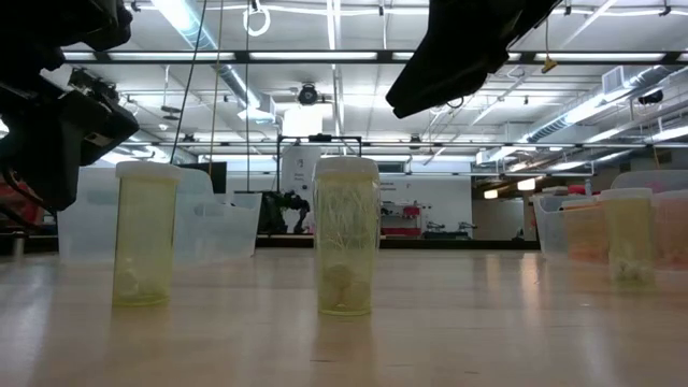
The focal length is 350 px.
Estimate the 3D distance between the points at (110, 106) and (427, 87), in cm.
23.0
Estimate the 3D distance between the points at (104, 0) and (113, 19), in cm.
1.0
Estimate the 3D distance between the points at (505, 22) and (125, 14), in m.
0.237
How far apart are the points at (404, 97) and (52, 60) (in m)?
0.237
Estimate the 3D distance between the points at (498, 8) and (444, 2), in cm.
12.8
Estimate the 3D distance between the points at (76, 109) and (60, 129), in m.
0.019
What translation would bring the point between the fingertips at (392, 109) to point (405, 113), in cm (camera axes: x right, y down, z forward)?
1.6, -0.2, 2.3
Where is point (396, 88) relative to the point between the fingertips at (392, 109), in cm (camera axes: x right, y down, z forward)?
-0.2, -0.8, -3.4
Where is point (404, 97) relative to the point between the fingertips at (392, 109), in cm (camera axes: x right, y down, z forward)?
0.4, -0.1, -3.6
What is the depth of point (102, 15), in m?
0.208
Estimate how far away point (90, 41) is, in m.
0.229
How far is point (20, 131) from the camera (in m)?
0.210
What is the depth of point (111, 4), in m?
0.209
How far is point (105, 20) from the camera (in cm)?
21.2
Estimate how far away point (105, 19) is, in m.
0.211
